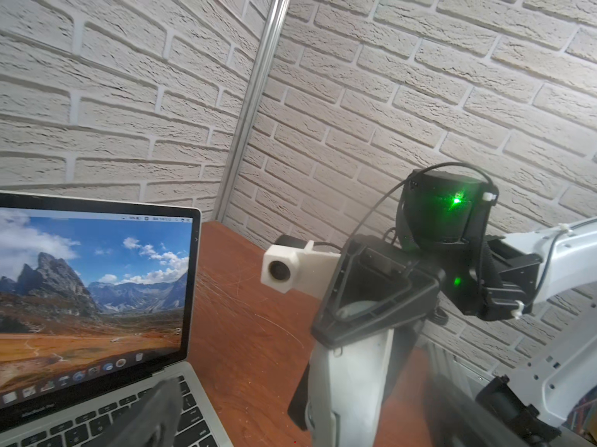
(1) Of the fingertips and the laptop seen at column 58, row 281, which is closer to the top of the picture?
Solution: the laptop seen at column 58, row 281
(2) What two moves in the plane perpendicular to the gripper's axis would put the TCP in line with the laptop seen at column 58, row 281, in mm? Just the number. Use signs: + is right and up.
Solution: -239, -61
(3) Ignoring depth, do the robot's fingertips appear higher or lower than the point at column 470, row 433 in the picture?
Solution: higher
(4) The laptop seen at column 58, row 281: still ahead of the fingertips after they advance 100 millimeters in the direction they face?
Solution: yes
